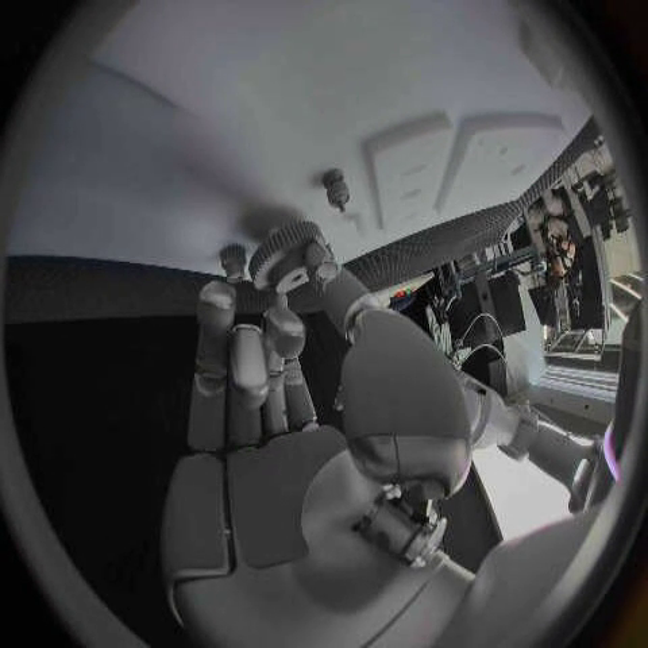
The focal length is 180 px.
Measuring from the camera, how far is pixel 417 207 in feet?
0.484

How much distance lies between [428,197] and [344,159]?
99mm

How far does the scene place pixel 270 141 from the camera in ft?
0.214

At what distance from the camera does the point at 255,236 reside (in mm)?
134

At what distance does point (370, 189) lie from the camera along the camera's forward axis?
0.389 feet

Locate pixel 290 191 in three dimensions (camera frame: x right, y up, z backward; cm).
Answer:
(-1.7, 6.6, -10.1)

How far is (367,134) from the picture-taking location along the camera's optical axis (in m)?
0.073

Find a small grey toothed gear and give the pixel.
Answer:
(285,250)

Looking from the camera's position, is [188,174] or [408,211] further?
[408,211]

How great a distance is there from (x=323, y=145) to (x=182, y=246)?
0.108 meters

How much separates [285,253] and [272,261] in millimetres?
10

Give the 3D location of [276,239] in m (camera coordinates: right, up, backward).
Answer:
(-0.028, 0.044, -0.113)

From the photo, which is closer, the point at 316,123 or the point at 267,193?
the point at 316,123

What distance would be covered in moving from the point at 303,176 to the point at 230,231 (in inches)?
2.41

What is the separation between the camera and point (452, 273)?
895 mm

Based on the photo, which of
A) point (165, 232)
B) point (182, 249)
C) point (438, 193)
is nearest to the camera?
point (165, 232)

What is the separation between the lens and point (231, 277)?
0.437 feet

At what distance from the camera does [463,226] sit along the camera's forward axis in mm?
228
